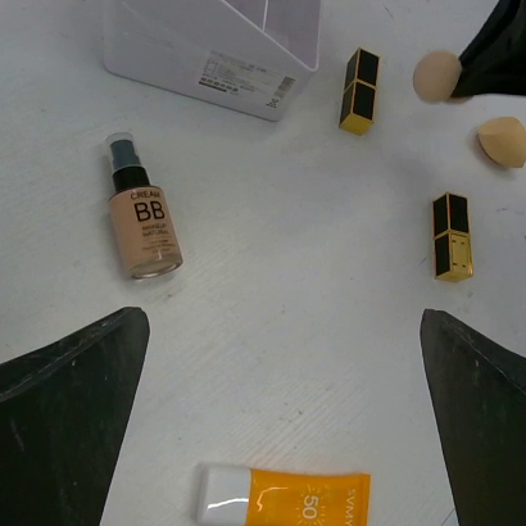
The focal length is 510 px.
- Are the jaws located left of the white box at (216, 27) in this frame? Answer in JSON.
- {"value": false}
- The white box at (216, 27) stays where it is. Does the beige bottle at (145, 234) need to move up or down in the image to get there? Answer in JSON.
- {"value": "up"}
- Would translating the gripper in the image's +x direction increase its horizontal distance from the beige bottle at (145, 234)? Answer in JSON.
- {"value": true}
